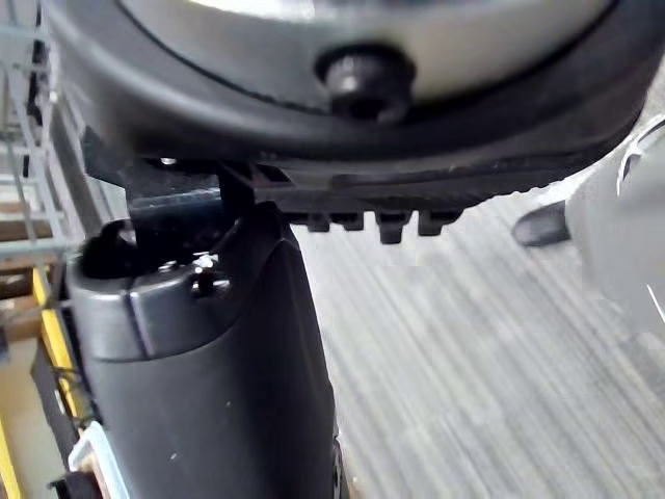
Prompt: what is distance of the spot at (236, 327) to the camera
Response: 5.5 cm

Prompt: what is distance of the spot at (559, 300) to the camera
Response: 60.4 cm

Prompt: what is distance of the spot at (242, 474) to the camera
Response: 5.9 cm

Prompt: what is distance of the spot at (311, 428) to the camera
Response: 7.3 cm

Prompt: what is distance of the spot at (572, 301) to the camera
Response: 59.1 cm

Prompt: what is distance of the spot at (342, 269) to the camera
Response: 88.6 cm

